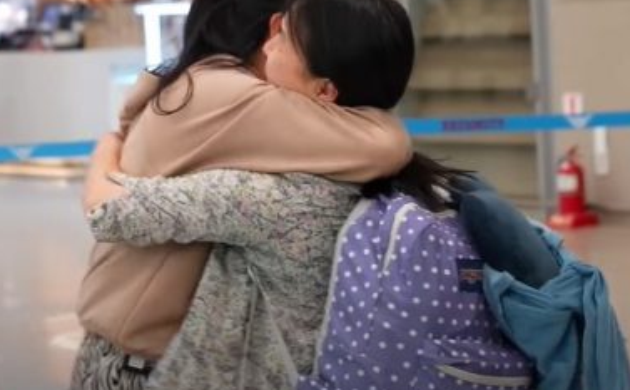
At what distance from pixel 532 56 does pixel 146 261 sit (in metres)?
6.63

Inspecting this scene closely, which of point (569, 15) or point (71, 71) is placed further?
point (71, 71)

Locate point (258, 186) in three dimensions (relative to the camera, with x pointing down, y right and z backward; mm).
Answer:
(-11, -76, -2343)

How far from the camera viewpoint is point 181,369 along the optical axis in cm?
237

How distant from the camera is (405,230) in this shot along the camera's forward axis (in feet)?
7.57

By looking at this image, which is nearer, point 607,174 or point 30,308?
point 30,308

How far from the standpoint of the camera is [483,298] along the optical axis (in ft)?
7.71

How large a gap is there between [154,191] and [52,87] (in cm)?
1033

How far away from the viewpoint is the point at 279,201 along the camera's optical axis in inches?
92.4

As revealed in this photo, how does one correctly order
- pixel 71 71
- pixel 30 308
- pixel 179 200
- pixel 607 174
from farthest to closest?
pixel 71 71 → pixel 607 174 → pixel 30 308 → pixel 179 200

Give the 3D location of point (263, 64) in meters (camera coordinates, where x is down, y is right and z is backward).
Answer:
(-0.18, -0.07, -2.47)

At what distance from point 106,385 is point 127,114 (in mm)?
403

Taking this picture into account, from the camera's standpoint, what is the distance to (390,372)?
7.53ft

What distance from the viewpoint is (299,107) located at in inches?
92.5

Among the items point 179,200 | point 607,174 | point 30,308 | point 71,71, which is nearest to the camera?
point 179,200

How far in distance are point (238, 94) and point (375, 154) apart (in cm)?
20

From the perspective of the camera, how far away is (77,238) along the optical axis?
912 centimetres

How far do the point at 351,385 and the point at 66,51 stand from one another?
9.79 meters

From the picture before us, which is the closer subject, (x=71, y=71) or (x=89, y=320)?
(x=89, y=320)

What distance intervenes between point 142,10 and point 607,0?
5.20 metres

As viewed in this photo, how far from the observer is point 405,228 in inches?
90.9

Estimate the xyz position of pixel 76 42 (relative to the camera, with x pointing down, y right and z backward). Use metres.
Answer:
(-1.03, -1.62, -11.84)

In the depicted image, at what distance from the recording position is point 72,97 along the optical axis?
12.4 m
